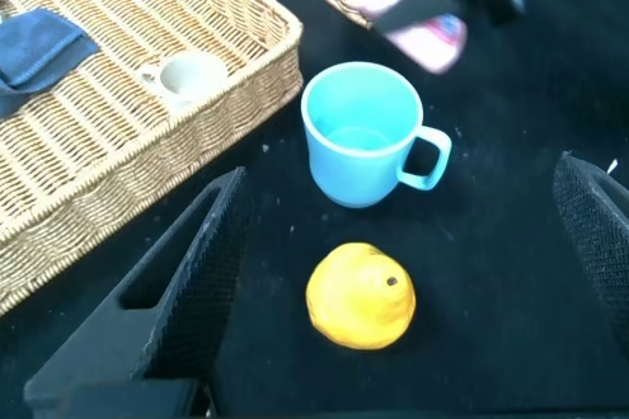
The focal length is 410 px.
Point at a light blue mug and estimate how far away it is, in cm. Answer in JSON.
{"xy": [361, 106], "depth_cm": 32.1}
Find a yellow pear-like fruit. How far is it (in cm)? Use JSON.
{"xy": [361, 300], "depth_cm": 24.1}
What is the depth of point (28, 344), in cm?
27.0
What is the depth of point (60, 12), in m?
0.396
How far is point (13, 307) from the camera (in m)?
0.280
